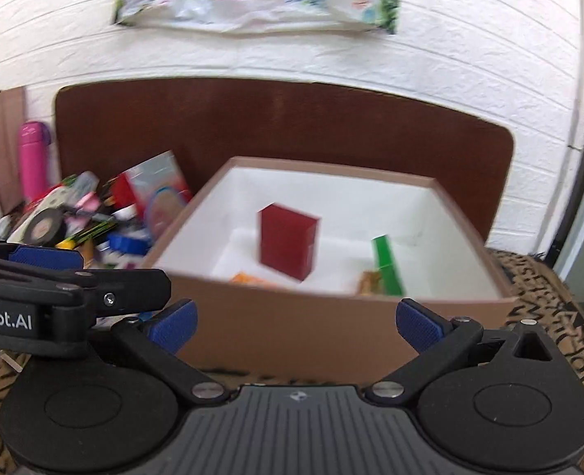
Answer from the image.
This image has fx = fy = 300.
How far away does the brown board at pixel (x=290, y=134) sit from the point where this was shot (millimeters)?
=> 446 millimeters
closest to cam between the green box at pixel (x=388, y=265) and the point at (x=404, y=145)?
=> the green box at pixel (x=388, y=265)
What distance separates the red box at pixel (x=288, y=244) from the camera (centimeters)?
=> 37.4 centimeters
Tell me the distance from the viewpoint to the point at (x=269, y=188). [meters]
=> 0.449 meters
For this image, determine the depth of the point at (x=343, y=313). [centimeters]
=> 20.7 centimeters
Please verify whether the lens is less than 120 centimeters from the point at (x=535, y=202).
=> yes
